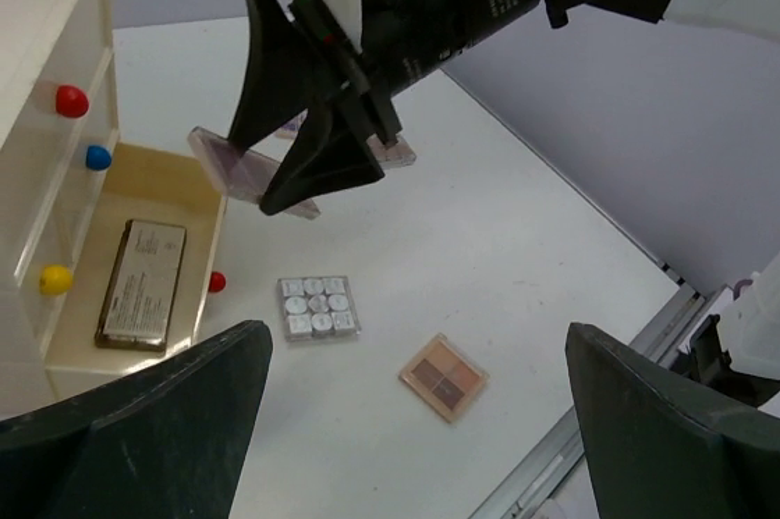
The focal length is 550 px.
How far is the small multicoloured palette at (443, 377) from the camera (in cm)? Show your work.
Physical size ≈ 6.9 cm
Edges: (417, 353), (470, 401)
Apparent size = √((470 - 417)² + (401 - 353)²) = 72 px
Distance = focal length × physical size / apparent size = 550 × 6.9 / 72 = 52.7 cm
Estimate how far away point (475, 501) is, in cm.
47.5
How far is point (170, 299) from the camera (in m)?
0.47
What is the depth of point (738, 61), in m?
0.68
